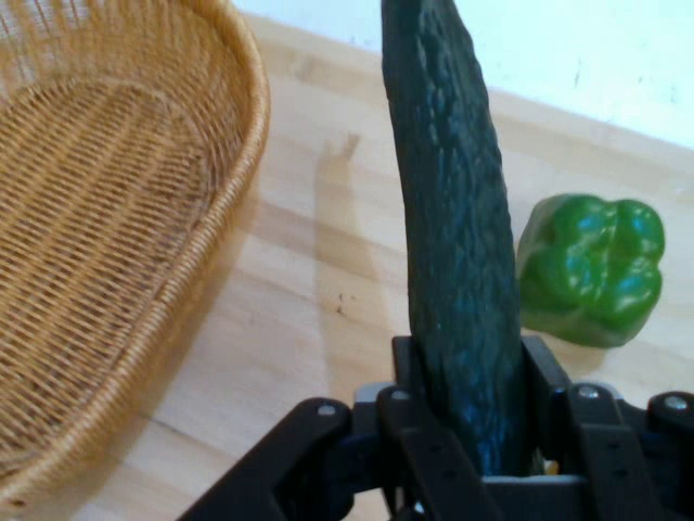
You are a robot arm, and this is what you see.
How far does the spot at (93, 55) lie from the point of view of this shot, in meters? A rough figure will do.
0.44 m

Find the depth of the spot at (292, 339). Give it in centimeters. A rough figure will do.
36 cm

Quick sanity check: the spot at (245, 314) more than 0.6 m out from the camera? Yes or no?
no

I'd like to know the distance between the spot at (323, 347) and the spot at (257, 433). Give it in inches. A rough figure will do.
2 in

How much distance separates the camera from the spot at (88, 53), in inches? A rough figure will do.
17 in

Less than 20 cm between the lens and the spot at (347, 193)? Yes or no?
no

